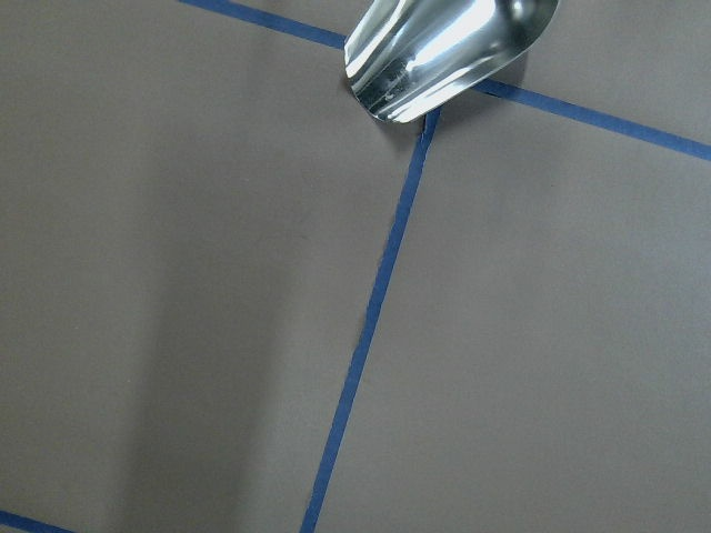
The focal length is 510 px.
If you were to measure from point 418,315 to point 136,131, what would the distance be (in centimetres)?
24.1

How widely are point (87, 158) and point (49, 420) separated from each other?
0.193 m

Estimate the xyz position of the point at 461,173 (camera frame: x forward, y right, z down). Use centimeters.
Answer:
(36.7, 7.5, -6.5)

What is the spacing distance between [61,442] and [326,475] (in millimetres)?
196

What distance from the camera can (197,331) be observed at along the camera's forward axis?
1.222 ft

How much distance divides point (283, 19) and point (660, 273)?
325 mm

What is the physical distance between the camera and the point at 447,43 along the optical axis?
335 mm

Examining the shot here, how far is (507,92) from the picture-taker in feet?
1.193

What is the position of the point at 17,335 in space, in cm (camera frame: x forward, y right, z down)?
(37.2, -24.7, 5.2)

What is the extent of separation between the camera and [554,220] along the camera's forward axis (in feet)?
1.210

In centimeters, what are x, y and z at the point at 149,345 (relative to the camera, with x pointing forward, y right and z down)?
(37.3, -15.1, 5.9)

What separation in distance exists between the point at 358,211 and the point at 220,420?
0.183 metres

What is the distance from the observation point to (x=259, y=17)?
0.361 m

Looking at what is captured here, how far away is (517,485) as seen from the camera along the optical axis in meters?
0.379

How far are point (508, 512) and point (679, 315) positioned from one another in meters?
0.191

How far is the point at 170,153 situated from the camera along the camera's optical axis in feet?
1.198

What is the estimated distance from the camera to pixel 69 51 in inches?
14.22

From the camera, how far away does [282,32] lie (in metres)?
0.361
